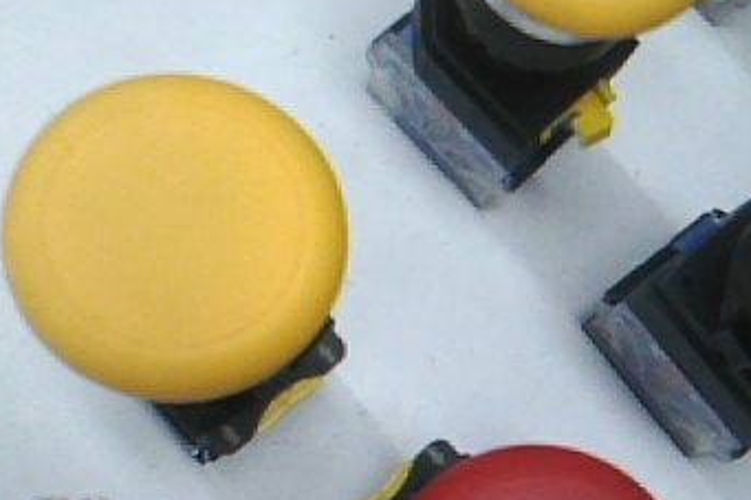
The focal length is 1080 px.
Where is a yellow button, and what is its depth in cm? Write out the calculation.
Pixel: (177, 212)
Edges: (15, 183), (339, 291)
Apparent size = √((339 - 15)² + (291 - 183)²) = 342 px
Actual size ≈ 3.8 cm
Depth = focal length × actual size / apparent size = 1080 × 3.8 / 342 = 12.0 cm
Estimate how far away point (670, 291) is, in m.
0.17
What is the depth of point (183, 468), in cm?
18.9
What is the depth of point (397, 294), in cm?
20.3
